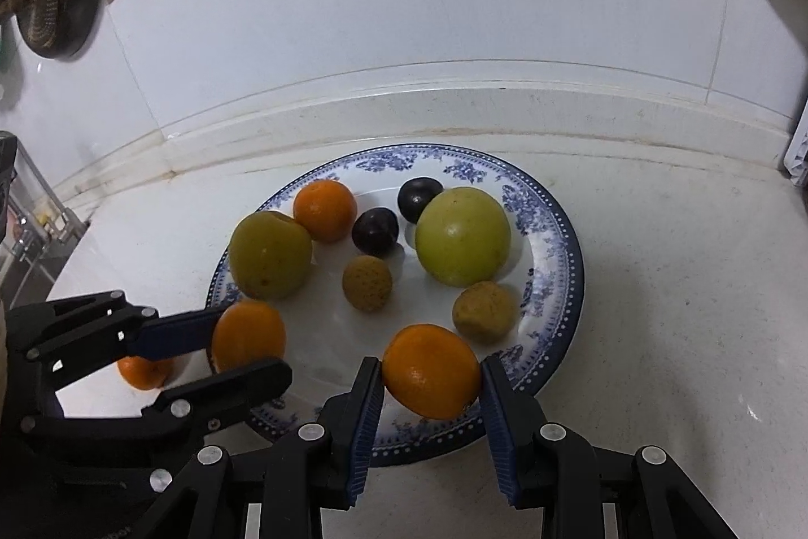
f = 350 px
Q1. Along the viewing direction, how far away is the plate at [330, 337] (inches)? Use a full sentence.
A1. From the lens, the plate at [330, 337] is about 6.6 inches away.

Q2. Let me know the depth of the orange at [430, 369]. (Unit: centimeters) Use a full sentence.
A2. In camera coordinates, the orange at [430, 369] has a depth of 10.2 centimeters.

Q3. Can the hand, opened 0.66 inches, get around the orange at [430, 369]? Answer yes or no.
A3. No

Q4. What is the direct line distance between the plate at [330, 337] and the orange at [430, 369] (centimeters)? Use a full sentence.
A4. From the plate at [330, 337] to the orange at [430, 369] it is 8.4 centimeters.

